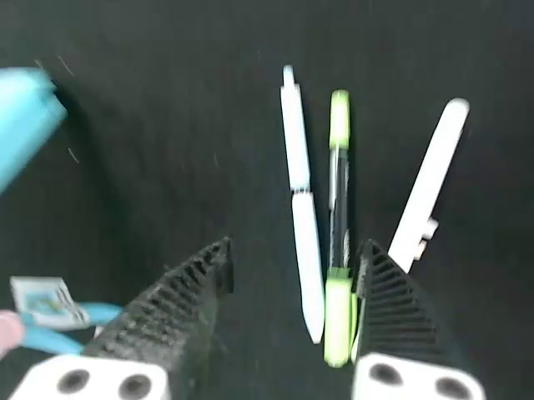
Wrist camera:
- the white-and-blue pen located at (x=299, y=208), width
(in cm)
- I'd put it at 1.2 centimetres.
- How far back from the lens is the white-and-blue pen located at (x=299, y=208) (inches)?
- The white-and-blue pen located at (x=299, y=208) sits about 7.7 inches away.
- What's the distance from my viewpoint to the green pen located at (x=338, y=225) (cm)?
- Somewhere near 19.5 centimetres.
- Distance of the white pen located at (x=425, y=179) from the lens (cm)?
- The white pen located at (x=425, y=179) sits about 19.1 centimetres away.
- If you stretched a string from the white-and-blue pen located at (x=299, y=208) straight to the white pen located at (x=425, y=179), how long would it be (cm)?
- Estimated: 6.5 centimetres.
